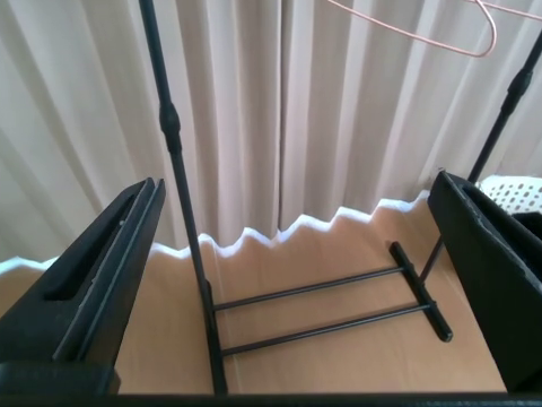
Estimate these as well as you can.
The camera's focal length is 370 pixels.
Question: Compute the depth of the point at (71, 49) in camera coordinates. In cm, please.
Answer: about 89.2 cm

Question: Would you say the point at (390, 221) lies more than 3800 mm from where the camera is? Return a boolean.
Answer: false

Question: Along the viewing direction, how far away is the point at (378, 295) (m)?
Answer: about 1.347 m

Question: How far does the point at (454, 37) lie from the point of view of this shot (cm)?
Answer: about 114.8 cm

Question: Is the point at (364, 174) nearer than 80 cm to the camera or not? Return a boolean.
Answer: false

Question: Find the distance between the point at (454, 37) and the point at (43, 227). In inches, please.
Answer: about 59.3 in

